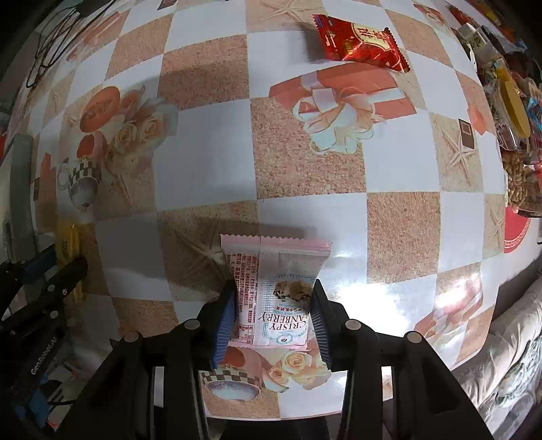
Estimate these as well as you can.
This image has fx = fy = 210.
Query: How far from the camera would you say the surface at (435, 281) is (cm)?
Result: The camera is 12.3 cm from the surface at (435, 281).
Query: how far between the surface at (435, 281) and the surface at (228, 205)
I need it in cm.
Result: 16.0 cm
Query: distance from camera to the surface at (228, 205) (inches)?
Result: The surface at (228, 205) sits about 4.5 in away.
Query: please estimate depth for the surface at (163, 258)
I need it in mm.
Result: Looks like 120 mm.
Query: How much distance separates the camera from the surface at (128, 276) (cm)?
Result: 12.2 cm from the camera.
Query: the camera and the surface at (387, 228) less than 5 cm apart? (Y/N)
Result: N
